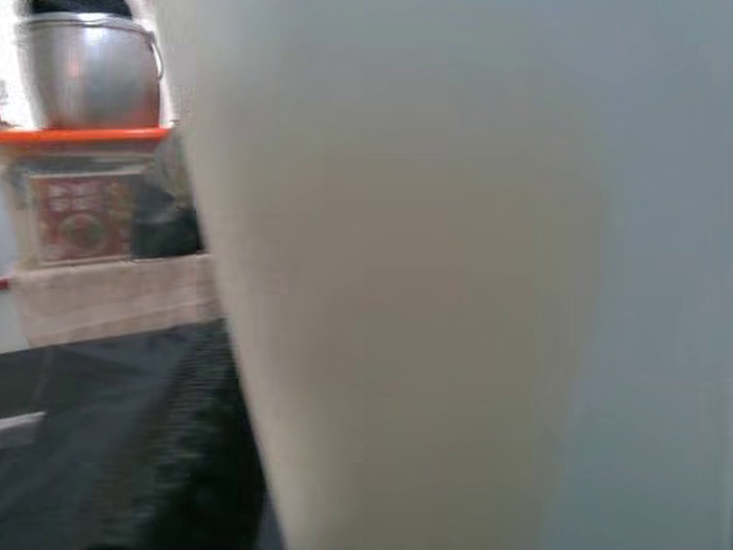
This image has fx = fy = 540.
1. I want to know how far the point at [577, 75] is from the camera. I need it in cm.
From the lens, the point at [577, 75] is about 6.1 centimetres away.
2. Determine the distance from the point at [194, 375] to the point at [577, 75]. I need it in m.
distance from the point at [194, 375] to the point at [577, 75] is roughly 0.059 metres
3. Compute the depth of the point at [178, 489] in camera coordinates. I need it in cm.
The distance between the lens and the point at [178, 489] is 6.4 centimetres.
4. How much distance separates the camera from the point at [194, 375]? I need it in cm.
The point at [194, 375] is at a depth of 6.9 centimetres.
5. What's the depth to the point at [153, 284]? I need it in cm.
Looking through the camera, the point at [153, 284] is about 110.3 centimetres away.
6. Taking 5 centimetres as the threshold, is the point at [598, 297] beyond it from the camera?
yes
